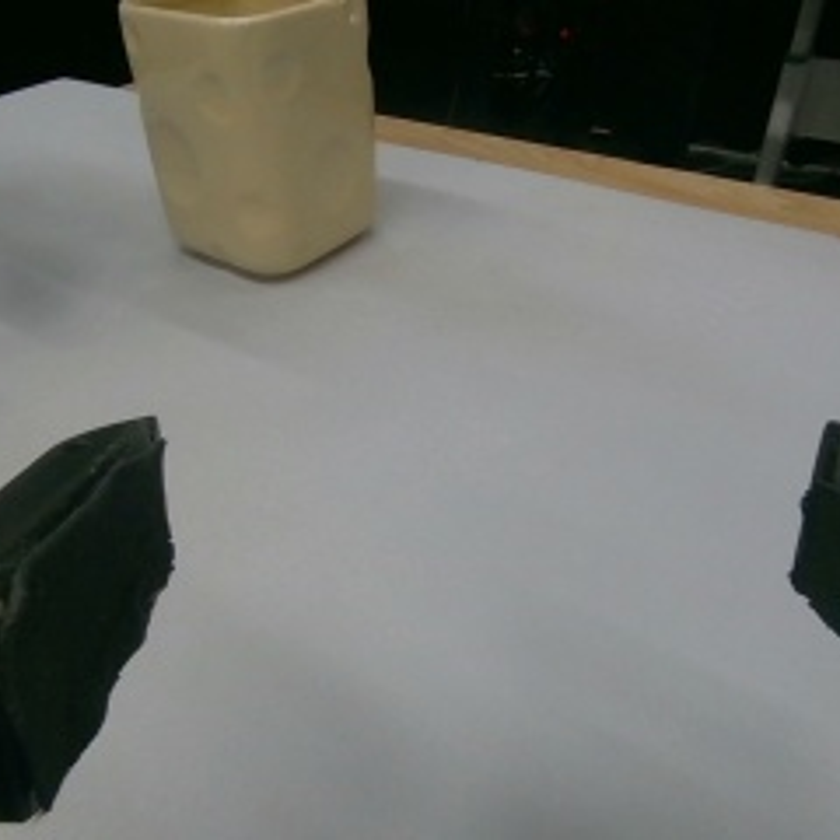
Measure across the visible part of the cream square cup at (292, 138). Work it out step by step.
Actual span ≈ 9.9 cm
Endpoints: (148, 138), (372, 138)
Apparent span = 372 - 148 = 224 px
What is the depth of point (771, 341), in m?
0.300
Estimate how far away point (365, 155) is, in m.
0.354
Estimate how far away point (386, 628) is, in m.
0.203
